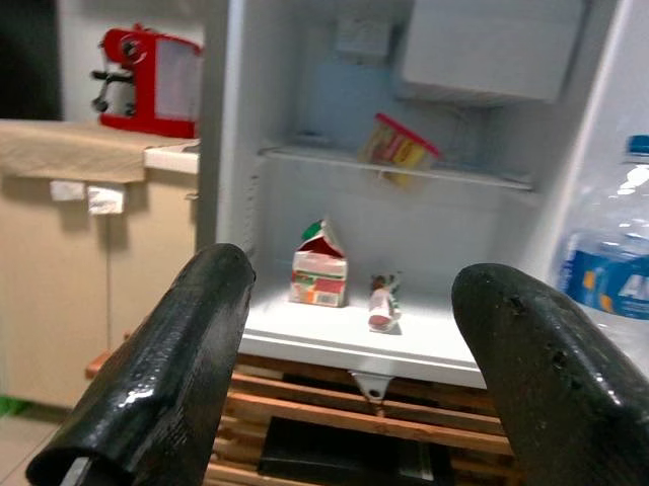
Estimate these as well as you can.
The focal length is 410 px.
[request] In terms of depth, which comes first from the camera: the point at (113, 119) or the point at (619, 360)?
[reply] The point at (619, 360)
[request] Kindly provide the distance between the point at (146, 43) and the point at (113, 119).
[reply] 0.222 m
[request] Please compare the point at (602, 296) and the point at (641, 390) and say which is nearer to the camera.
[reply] The point at (641, 390)
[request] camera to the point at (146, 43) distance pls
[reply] 1.036 m
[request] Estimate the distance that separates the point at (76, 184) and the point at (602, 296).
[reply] 0.883 m
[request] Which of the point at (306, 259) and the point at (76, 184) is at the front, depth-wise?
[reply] The point at (306, 259)
